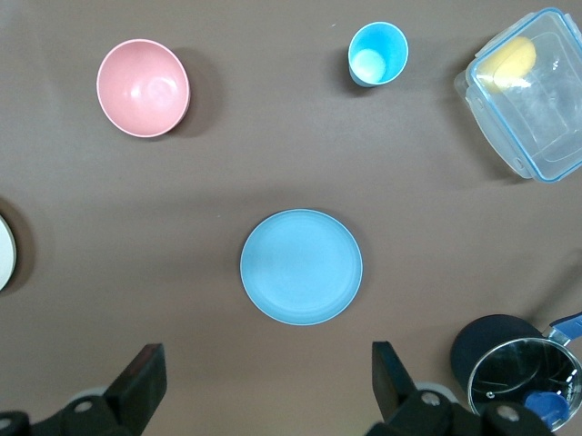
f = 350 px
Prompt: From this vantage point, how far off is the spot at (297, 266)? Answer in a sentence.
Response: The camera sees the spot at (297, 266) at a depth of 23.5 in.

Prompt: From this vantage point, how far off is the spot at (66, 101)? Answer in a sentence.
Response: The camera sees the spot at (66, 101) at a depth of 22.1 in.

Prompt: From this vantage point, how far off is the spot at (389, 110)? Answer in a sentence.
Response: The camera sees the spot at (389, 110) at a depth of 21.2 in.

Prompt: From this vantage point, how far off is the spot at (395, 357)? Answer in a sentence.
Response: The camera sees the spot at (395, 357) at a depth of 5.2 in.

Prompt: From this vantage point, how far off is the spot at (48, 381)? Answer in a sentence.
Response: The camera sees the spot at (48, 381) at a depth of 26.5 in.

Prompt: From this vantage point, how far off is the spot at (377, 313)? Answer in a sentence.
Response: The camera sees the spot at (377, 313) at a depth of 23.9 in.

